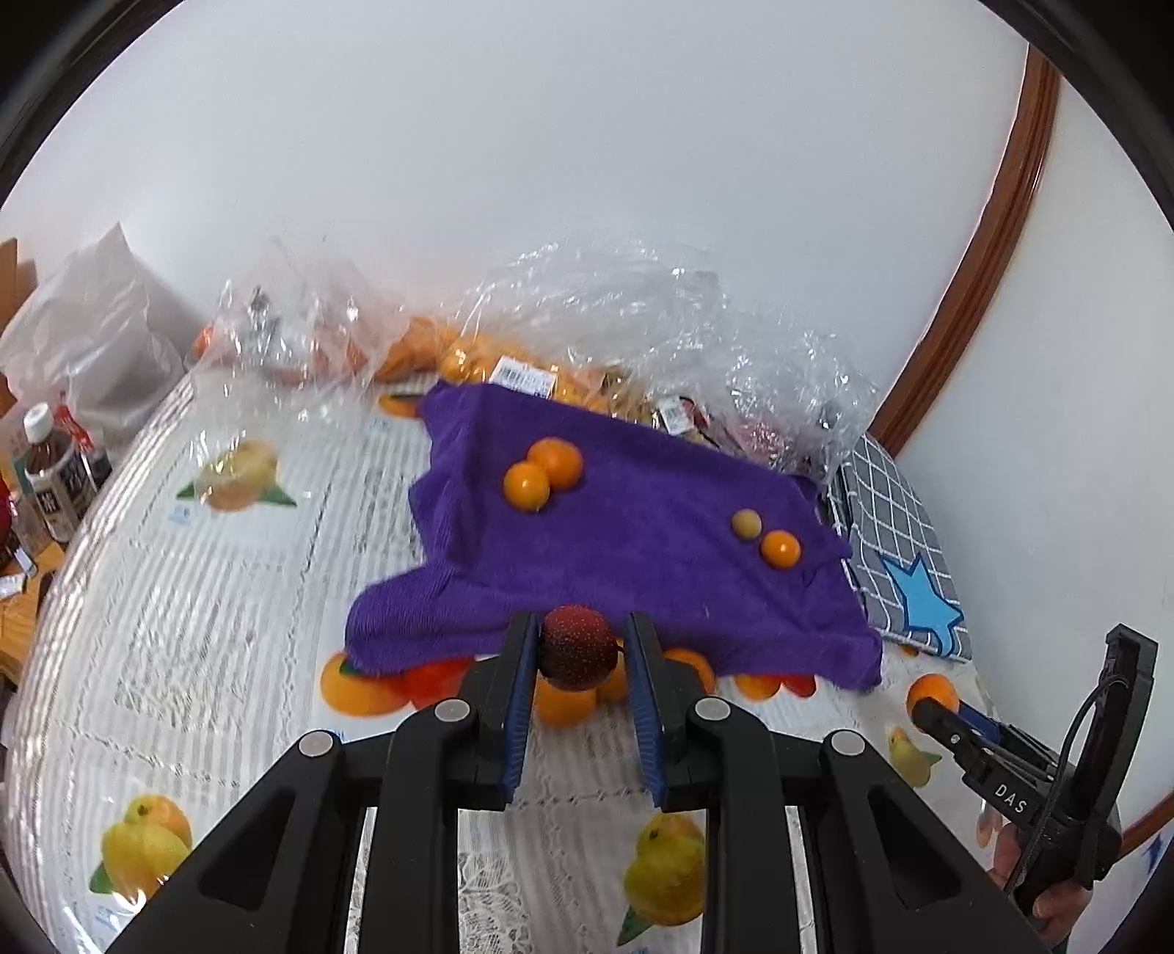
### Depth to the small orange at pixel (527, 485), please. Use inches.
Looks like 11.7 in.

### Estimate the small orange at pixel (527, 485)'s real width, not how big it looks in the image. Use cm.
3.1 cm

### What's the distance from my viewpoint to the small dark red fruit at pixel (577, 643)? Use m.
Close to 0.110 m.

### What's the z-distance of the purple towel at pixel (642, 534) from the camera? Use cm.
33.9 cm or so.

